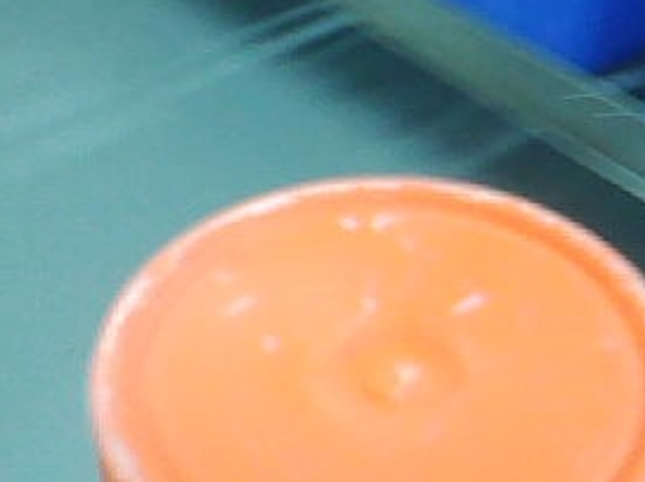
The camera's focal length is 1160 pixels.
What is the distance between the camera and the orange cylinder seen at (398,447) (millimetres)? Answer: About 89 millimetres from the camera.
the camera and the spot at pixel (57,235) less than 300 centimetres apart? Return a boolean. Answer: True
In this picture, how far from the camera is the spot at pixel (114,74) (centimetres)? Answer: That's 222.9 centimetres.
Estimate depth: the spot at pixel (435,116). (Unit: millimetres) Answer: Roughly 2116 millimetres.
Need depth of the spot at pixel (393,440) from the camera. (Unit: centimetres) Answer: I'd say 8.9 centimetres.
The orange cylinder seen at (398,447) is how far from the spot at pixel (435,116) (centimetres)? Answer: I get 205.2 centimetres.
